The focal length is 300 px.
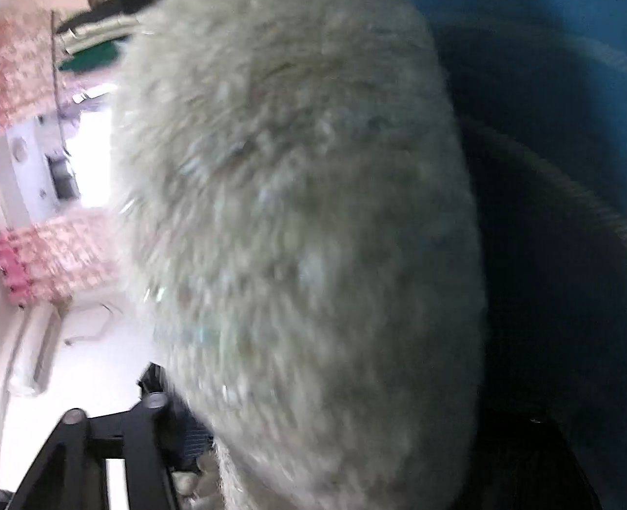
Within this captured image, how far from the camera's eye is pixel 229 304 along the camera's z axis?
0.05 meters

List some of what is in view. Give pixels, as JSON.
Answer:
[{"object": "fuzzy cream sweater", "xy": [301, 224]}]

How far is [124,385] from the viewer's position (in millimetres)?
2001

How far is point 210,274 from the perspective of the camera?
47 mm

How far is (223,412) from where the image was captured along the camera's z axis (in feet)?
0.16

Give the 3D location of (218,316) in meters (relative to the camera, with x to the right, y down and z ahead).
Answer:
(-0.015, 0.010, 0.046)

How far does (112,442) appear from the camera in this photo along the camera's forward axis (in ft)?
0.20

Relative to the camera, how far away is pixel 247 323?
1.77 inches

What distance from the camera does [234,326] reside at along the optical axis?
45 mm

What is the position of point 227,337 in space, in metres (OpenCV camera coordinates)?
(-0.013, 0.013, 0.046)

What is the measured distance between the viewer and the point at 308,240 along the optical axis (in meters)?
0.04
